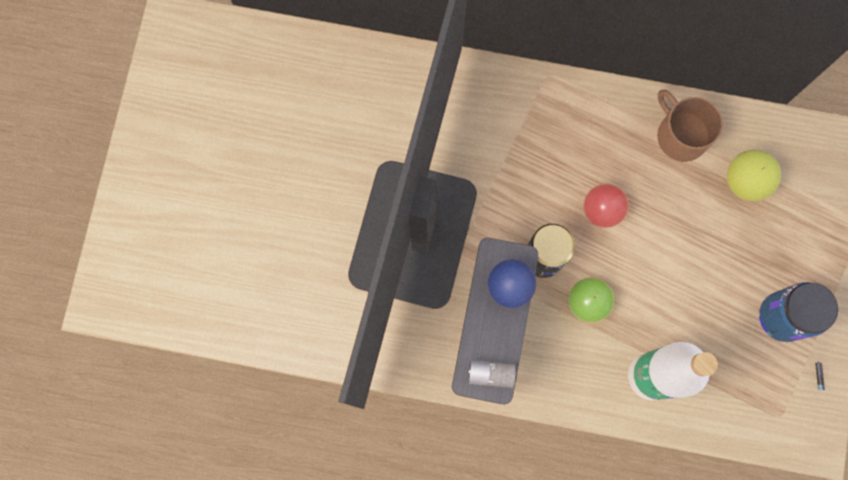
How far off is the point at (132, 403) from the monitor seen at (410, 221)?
It comes to 1.24 m.
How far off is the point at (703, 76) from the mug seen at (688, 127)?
It comes to 0.56 m.
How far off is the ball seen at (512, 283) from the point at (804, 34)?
It comes to 0.92 m.
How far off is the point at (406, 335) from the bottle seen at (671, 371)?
It comes to 0.43 m.
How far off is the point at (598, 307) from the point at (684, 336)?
It comes to 0.16 m.
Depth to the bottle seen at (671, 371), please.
Roughly 1.33 m.
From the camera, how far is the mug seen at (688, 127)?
It's roughly 1.62 m from the lens.
